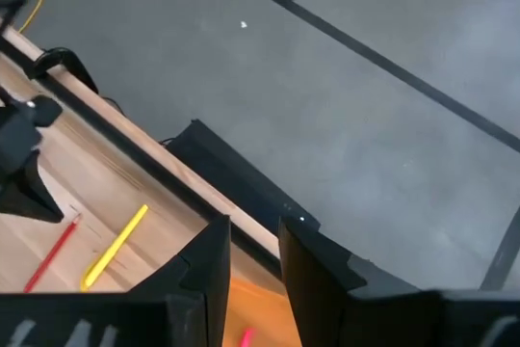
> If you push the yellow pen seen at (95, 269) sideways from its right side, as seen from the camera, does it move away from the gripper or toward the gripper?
away from the gripper
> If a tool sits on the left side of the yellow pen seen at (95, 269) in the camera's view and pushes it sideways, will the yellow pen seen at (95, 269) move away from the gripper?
no
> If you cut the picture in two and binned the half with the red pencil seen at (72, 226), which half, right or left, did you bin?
left
